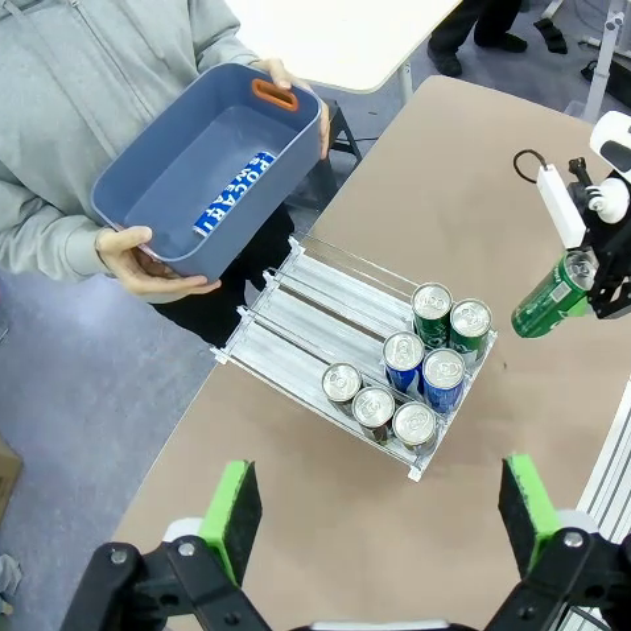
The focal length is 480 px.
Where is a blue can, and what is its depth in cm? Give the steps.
Location: (445, 363)
Opposite edges: (424, 381), (462, 381)
Size in pixels = 462 - 424 = 38 px
True size ~ 4.6 cm
Distance from the camera = focal length * true size / size in pixels = 480 * 4.6 / 38 = 58.1 cm
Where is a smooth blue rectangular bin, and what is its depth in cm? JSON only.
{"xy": [230, 118], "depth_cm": 64.9}
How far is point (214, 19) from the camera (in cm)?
61.1
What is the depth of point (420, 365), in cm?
56.9
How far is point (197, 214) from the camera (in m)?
0.600
